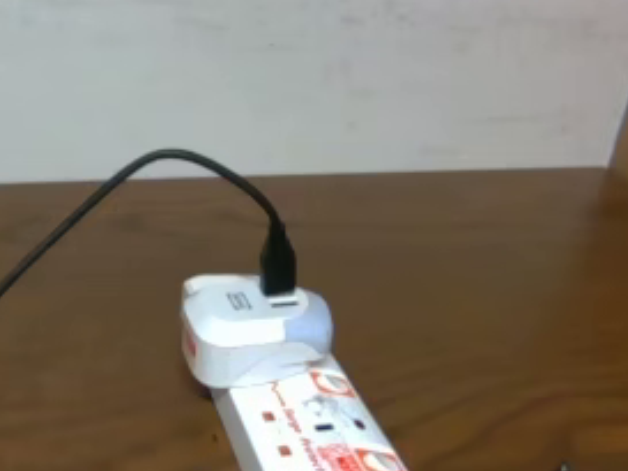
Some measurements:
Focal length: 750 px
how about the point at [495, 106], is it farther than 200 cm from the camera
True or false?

False

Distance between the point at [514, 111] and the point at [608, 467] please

~39.9 cm

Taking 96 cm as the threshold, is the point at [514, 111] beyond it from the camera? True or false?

False

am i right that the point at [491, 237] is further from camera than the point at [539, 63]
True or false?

False

